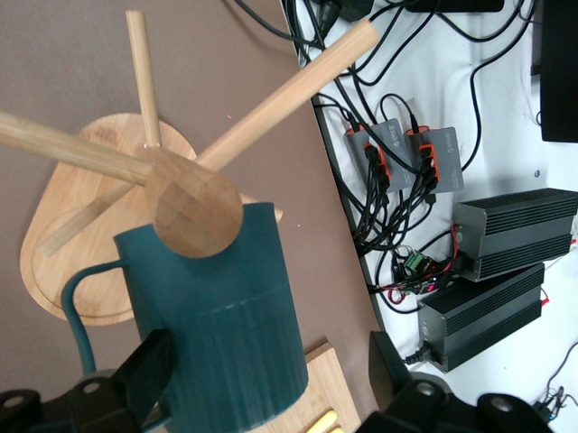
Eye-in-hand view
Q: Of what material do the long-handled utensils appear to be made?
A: They appear to be made of light-coloured wood.
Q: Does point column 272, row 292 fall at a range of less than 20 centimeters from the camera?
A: Yes.
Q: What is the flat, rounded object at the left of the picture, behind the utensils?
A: A wooden board
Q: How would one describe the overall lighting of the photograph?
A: Bright and fairly even
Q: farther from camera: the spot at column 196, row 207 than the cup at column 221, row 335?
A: No.
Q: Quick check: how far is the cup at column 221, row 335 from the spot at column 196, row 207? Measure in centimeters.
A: Approx. 7.0 centimeters.
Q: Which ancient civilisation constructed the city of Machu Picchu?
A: Machu Picchu was constructed by the Inca civilisation.
